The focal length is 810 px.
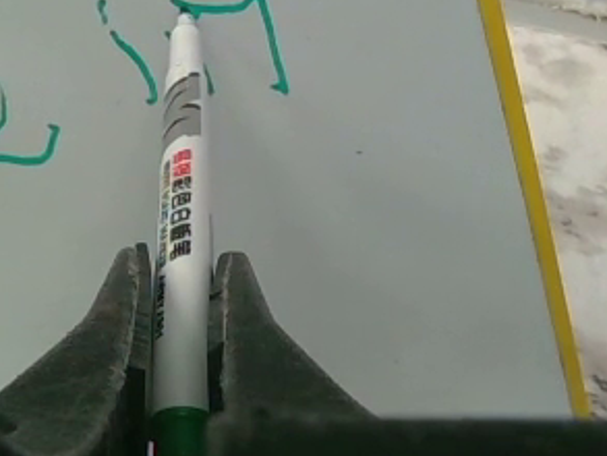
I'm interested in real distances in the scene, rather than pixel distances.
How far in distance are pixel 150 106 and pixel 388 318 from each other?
0.351 feet

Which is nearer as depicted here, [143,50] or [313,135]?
[143,50]

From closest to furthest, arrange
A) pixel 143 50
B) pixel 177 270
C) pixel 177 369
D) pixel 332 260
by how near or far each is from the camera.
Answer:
1. pixel 177 369
2. pixel 177 270
3. pixel 143 50
4. pixel 332 260

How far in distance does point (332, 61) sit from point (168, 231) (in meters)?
0.098

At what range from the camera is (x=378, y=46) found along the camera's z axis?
0.739ft

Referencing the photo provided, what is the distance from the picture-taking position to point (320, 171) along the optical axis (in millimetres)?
243

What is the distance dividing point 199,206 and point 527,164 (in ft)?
0.430

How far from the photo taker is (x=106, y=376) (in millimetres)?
90

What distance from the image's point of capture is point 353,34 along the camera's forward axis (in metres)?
0.222

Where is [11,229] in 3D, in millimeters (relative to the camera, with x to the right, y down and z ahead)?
(-87, 0, 235)

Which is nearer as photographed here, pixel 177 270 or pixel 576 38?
pixel 177 270

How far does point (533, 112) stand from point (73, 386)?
415 mm

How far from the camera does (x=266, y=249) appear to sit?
0.253 metres

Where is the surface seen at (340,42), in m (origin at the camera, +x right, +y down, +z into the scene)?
(0.010, -0.051, 0.223)

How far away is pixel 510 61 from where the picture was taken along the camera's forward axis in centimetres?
23.4

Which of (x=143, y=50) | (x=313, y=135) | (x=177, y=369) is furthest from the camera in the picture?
(x=313, y=135)

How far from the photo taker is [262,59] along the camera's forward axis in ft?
0.727

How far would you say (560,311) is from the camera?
0.934 ft

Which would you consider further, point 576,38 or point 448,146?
point 576,38

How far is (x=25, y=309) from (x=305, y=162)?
0.099 meters

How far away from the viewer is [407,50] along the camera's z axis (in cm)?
22.7

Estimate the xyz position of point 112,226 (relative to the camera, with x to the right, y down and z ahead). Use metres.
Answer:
(-0.057, 0.000, 0.240)
